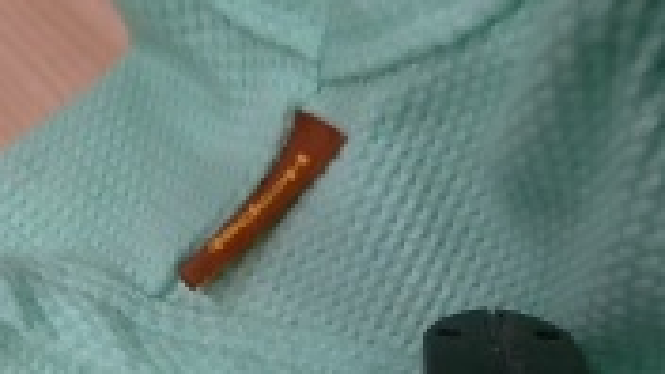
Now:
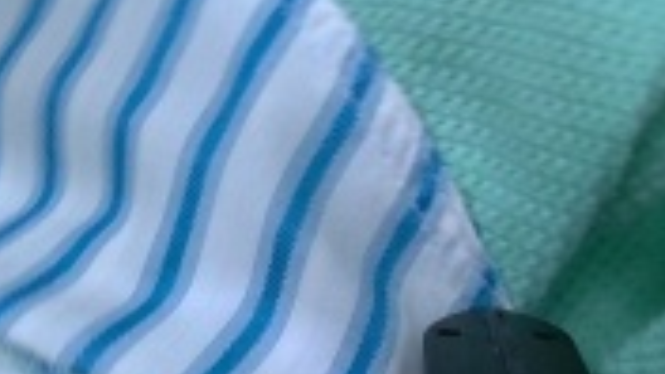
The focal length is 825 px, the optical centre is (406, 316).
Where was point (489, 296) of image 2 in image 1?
moved
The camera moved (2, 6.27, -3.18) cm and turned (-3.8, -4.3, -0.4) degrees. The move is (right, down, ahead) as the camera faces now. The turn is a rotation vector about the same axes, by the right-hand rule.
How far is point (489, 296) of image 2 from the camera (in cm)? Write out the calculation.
Match in image 1: it moved, so can't triangulate
Depth ≈ 9.6 cm
